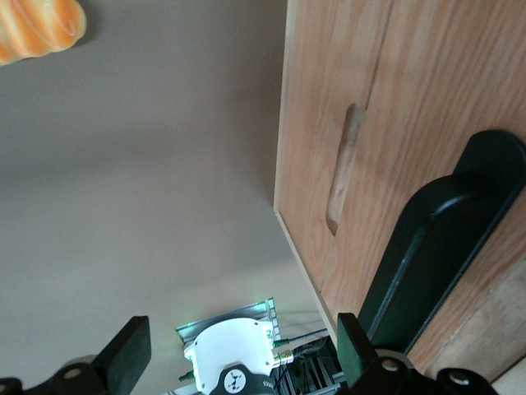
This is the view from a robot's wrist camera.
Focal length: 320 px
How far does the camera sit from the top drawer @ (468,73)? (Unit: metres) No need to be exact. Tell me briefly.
Depth: 0.14 m.

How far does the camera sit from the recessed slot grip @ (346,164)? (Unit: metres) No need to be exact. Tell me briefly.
Depth: 0.26 m.

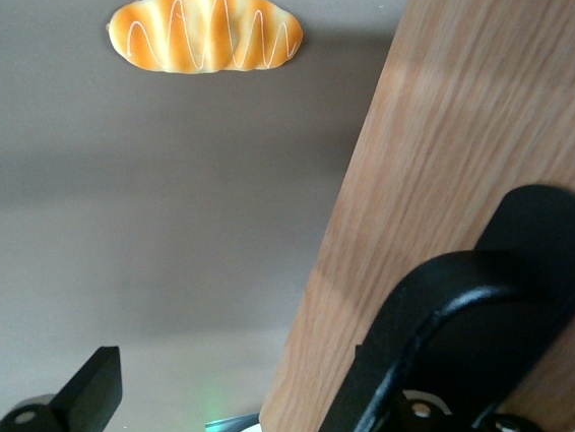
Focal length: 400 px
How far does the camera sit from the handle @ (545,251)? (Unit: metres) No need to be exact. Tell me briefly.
Depth: 0.09 m.

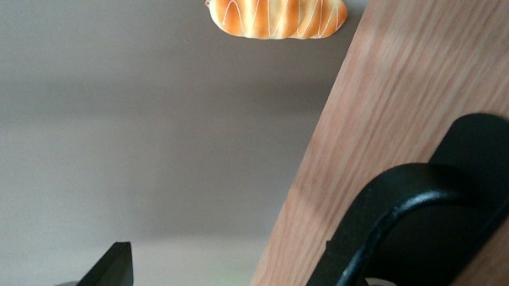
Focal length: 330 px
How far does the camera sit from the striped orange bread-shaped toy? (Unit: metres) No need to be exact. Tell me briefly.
Depth: 0.28 m.

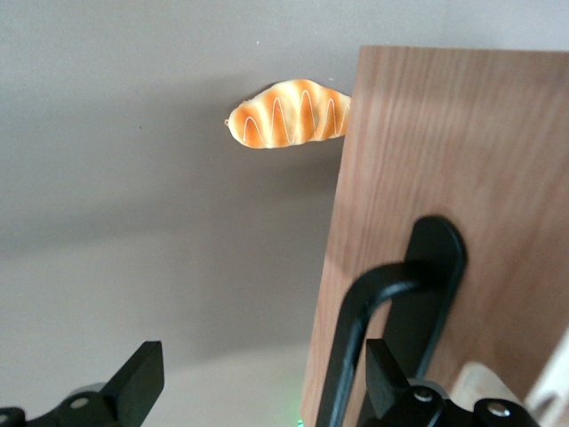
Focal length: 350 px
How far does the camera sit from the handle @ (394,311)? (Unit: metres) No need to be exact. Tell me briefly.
Depth: 0.15 m.

